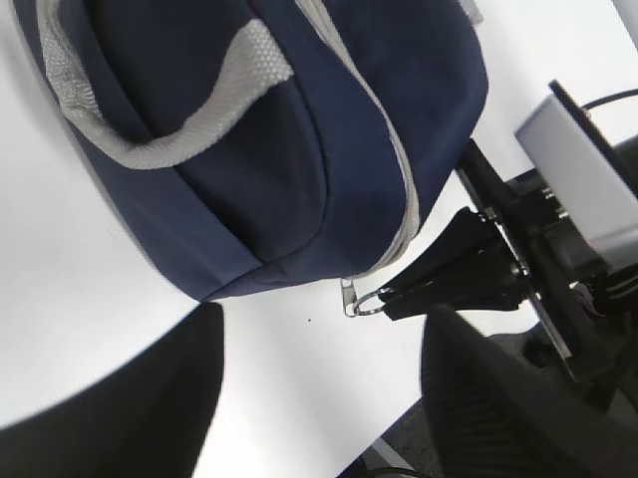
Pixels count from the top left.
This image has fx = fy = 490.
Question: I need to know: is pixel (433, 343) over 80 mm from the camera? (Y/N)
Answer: Y

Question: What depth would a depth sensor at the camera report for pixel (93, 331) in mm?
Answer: approx. 300 mm

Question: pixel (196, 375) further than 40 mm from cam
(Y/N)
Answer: Y

